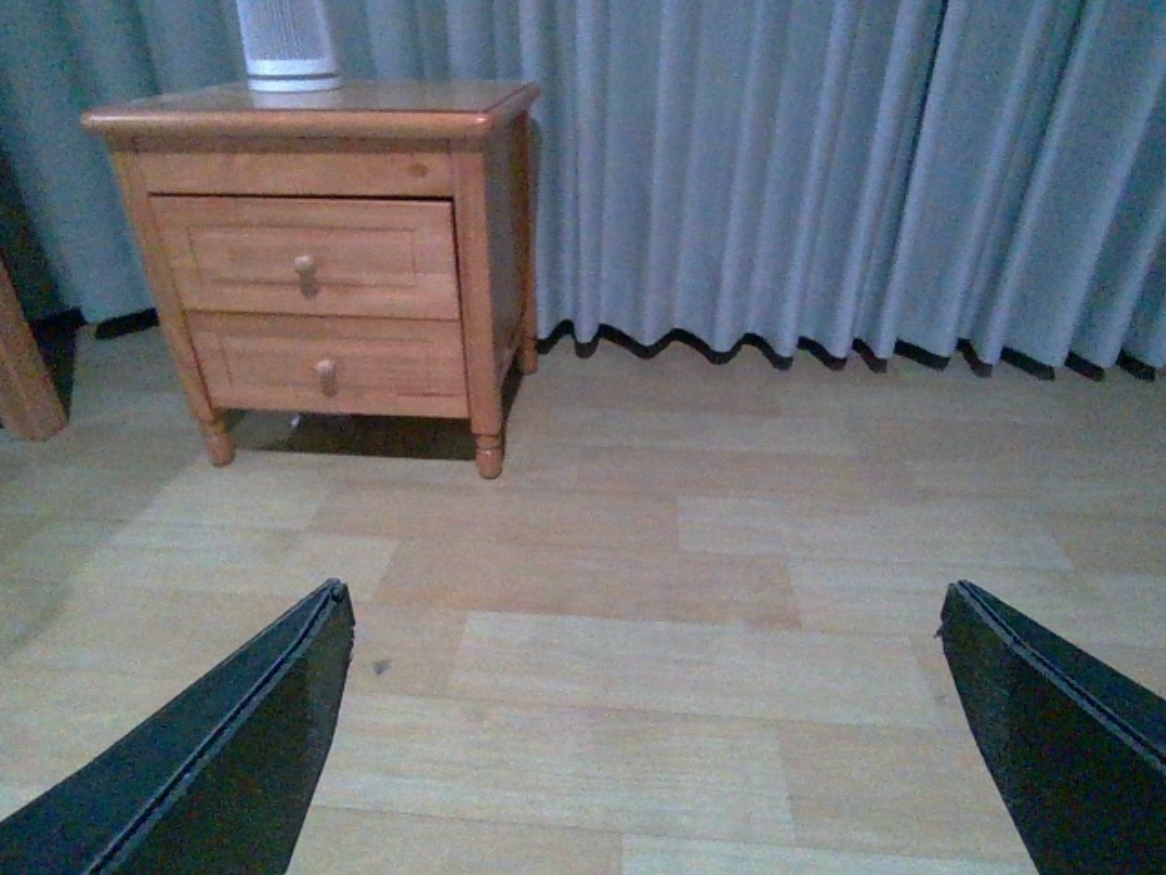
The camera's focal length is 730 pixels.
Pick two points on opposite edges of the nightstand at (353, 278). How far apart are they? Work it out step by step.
Real span: about 53.5 cm
Opposite edges: (151, 277), (533, 280)
Span in pixels = sqrt((533 - 151)^2 + (280 - 277)^2) = 382 px
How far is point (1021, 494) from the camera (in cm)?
104.8
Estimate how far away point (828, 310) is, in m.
1.265
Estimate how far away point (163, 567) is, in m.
0.902
